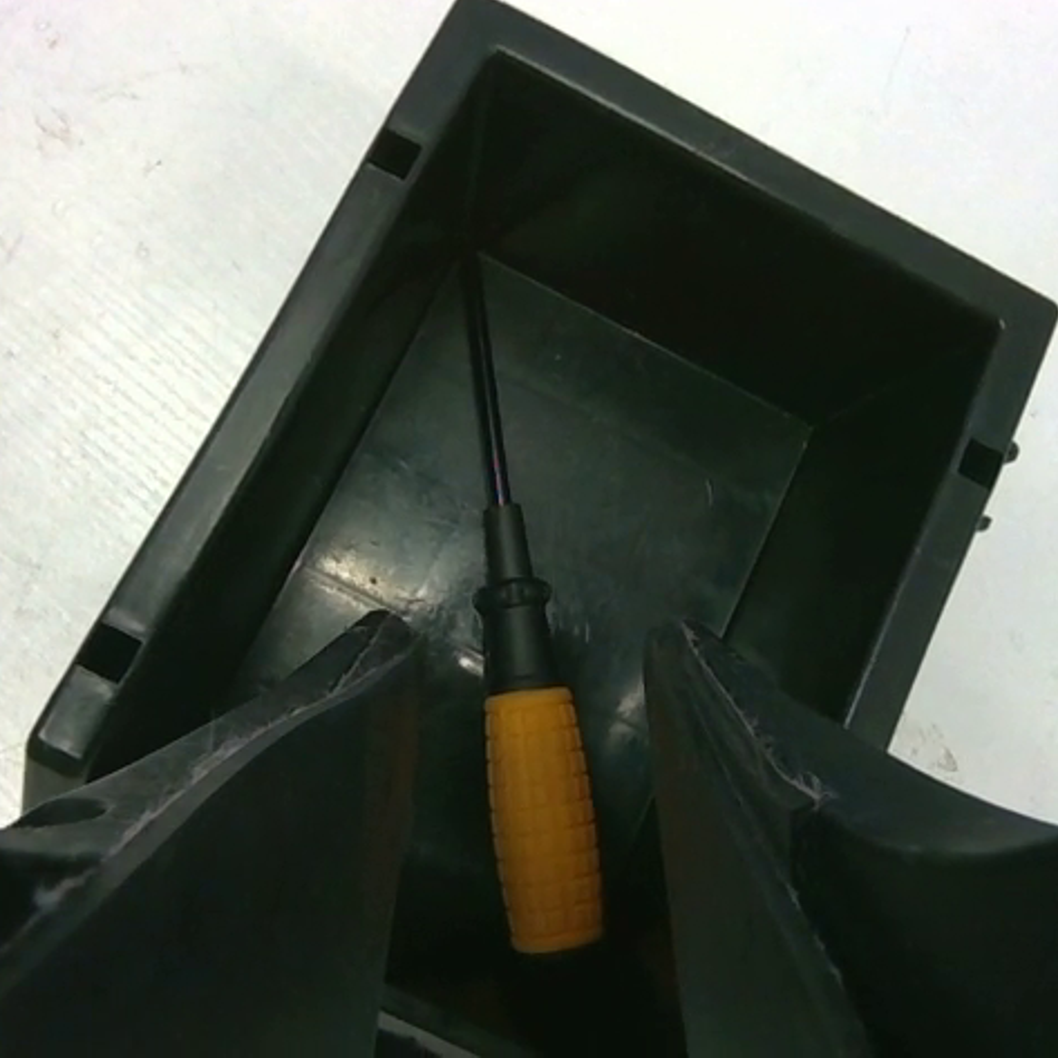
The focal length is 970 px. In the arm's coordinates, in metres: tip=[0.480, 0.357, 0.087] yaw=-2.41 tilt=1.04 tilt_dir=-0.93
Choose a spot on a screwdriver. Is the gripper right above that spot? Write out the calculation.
Screwdriver: at (540, 806)
Spot straight below the gripper: (489, 651)
Gap right in the image ≈ 0.010 m
Gap up in the image ≈ -0.032 m
Image right, in the arm's axes = (cos(yaw), sin(yaw)) = (cos(-2.41), sin(-2.41)) = (-0.744, -0.668)
Image up, in the arm's axes = (-sin(yaw), cos(yaw)) = (0.668, -0.744)
Move = gap right × image right + gap up × image up = 0.010 × (-0.744, -0.668) + (-0.032) × (0.668, -0.744) = (-0.029, 0.017) m
Target = tip + move = (0.480, 0.357) + (-0.029, 0.017) = (0.451, 0.374) m
Length of the move = √((-0.029)² + 0.017²) = 0.034 m
Lined up (within 0.02 m)? 0.034 ≥ 0.02, so no
